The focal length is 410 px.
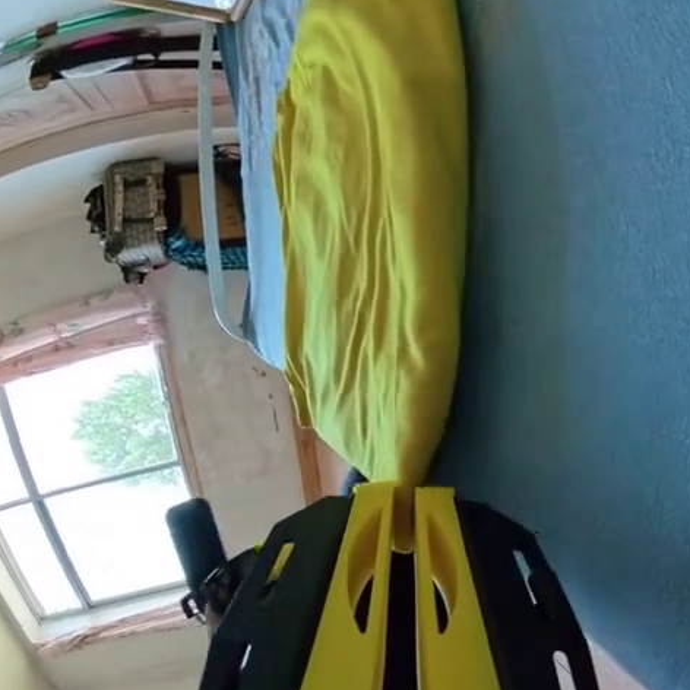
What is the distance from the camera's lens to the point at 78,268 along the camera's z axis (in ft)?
12.633

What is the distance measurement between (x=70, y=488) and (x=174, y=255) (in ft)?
9.998

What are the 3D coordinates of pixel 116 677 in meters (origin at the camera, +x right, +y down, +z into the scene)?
(-3.482, 4.176, 4.009)

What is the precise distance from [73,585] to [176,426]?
278.1cm

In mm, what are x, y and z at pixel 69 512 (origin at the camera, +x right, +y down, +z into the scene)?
(-3484, 1713, 4253)

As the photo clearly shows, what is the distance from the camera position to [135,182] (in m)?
2.984

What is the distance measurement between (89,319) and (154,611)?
359.3 centimetres

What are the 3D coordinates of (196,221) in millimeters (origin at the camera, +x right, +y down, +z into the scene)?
(-1148, -1018, 3239)

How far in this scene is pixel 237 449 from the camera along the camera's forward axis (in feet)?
14.743

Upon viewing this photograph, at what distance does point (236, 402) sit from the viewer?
14.600 feet

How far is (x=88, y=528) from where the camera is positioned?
433.3cm

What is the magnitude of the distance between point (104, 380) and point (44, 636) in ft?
12.121

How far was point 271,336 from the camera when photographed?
105.2cm

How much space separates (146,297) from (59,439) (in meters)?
1.918

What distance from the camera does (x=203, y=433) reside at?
4.393m

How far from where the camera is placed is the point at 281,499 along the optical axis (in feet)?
15.187

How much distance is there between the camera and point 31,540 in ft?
13.558

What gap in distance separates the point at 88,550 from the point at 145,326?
9.662ft
